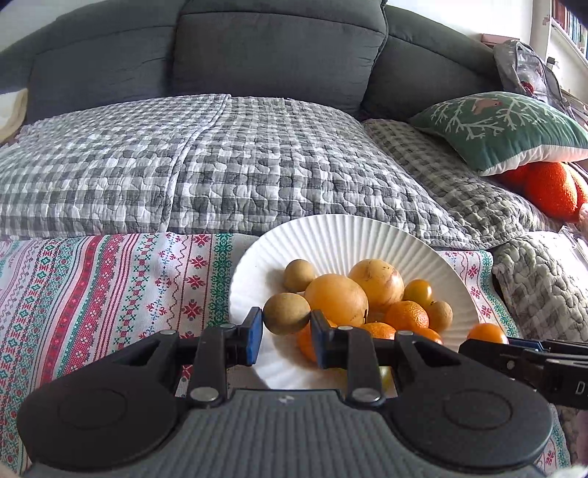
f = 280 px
Between the point at (483, 129) and the point at (163, 88), the more distant from the lens is the point at (163, 88).
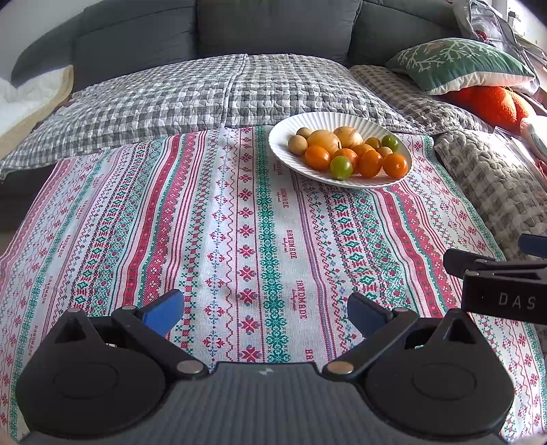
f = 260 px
Between the point at (450, 329) and the point at (321, 121), the more distant from the lens is the point at (321, 121).
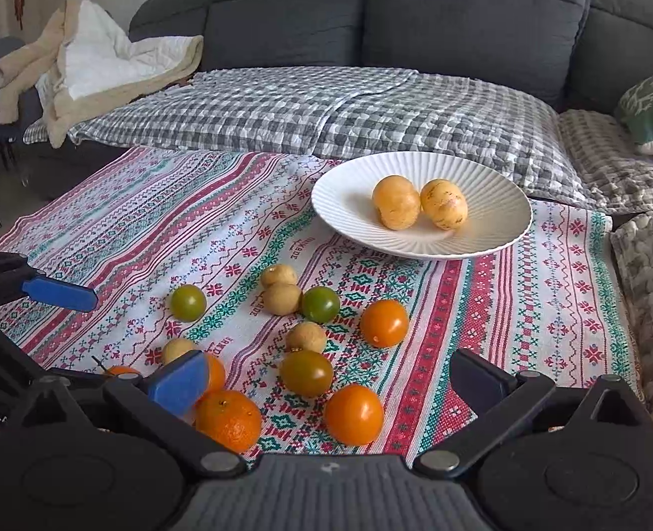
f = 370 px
Between the point at (372, 413) and the point at (89, 111), the more distant from the lens is the point at (89, 111).
